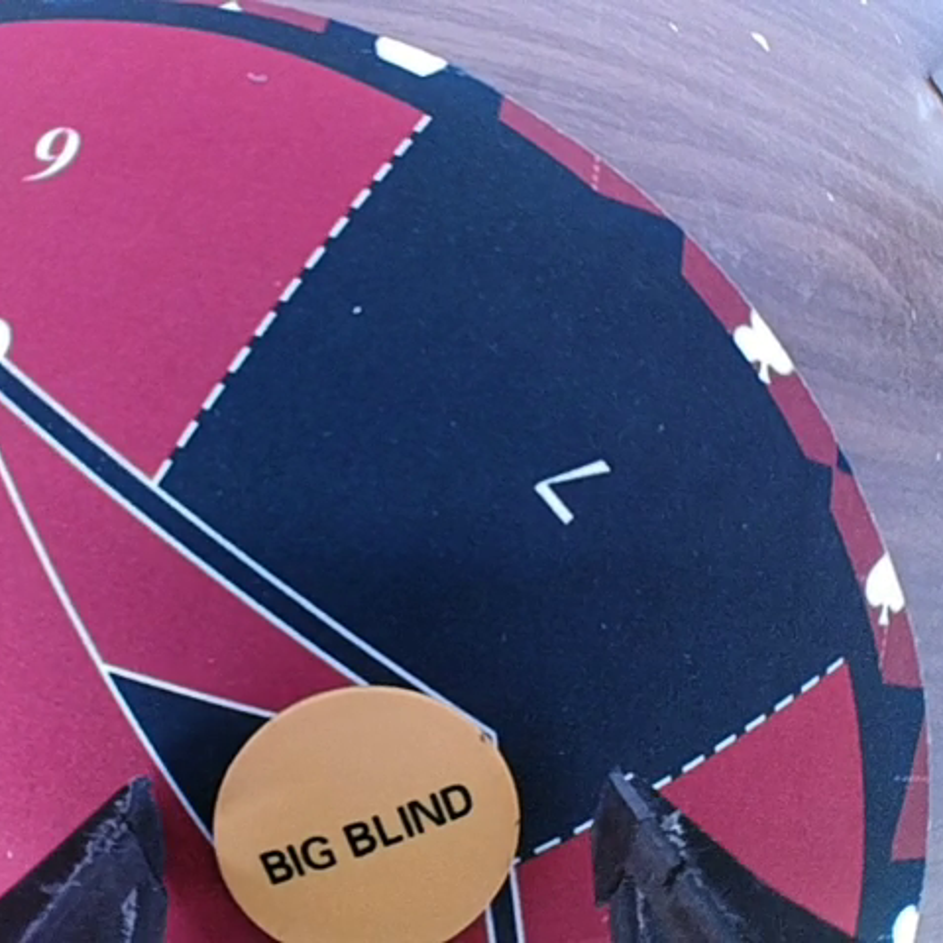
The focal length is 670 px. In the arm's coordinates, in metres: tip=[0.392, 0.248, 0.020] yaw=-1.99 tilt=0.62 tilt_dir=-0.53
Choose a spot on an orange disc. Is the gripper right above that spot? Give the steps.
Orange disc: pixel (368, 816)
Spot straight below the gripper: (383, 819)
Error right in the image ≈ -0.003 m
Error up in the image ≈ 0.001 m
Image right, in the arm's axes = (cos(yaw), sin(yaw)) = (cos(-1.99), sin(-1.99)) = (-0.407, -0.913)
Image up, in the arm's axes = (-sin(yaw), cos(yaw)) = (0.913, -0.407)
Move = error right × image right + error up × image up = -0.003 × (-0.407, -0.913) + 0.001 × (0.913, -0.407) = (0.002, 0.002) m
Target = tip + move = (0.392, 0.248) + (0.002, 0.002) = (0.394, 0.250) m
Distance to move = √(0.002² + 0.002²) = 0.003 m
Lined up (within 0.02 m)? 0.003 < 0.02, so yes
